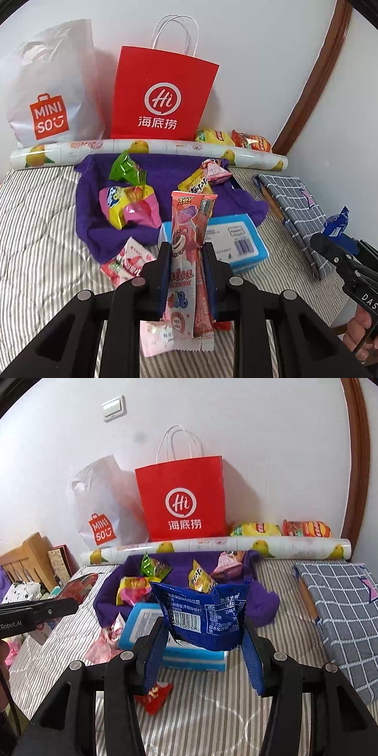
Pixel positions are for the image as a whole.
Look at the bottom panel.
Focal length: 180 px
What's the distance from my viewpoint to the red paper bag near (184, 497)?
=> 443 mm
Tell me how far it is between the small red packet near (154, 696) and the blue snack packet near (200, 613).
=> 185 mm
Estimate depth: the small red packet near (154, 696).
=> 193 mm
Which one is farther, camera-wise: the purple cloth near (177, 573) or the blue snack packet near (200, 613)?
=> the purple cloth
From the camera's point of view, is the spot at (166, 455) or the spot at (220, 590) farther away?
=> the spot at (166, 455)
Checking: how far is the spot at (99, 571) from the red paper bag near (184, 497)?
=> 348 mm
